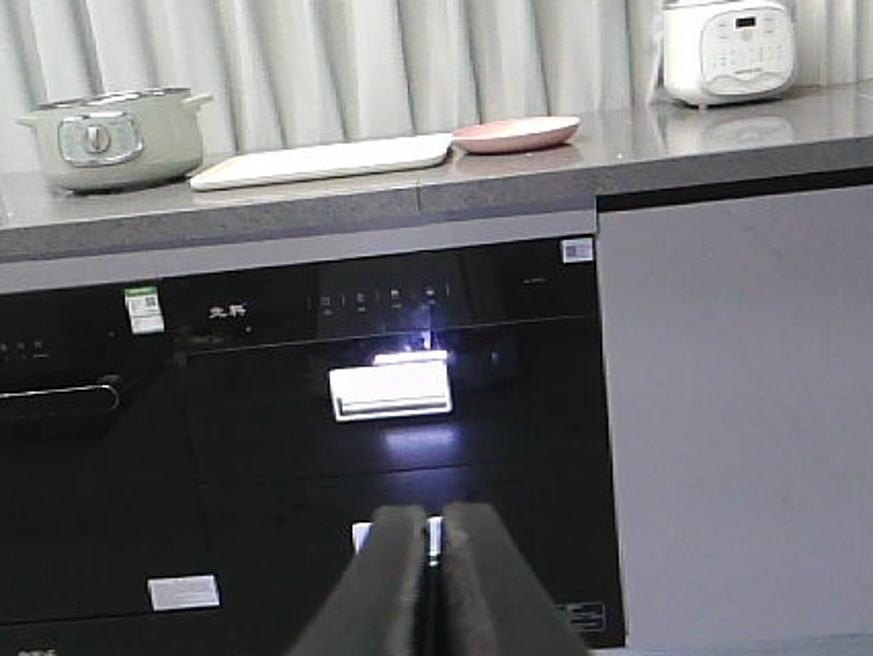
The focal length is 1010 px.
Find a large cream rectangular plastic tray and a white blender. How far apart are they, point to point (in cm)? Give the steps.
Large cream rectangular plastic tray: pixel (406, 152), depth ≈ 154.1 cm
White blender: pixel (730, 25), depth ≈ 162.6 cm
Gap in the image plane ≈ 55.7 cm
Depth gap = 162.6 − 154.1 = 8.5 cm
Straight-line distance = √(gap in the image plane² + depth gap²) = √(55.7² + 8.5²) = 56.3 cm
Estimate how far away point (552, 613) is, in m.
0.094
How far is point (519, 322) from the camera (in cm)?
136.6
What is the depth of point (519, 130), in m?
1.595
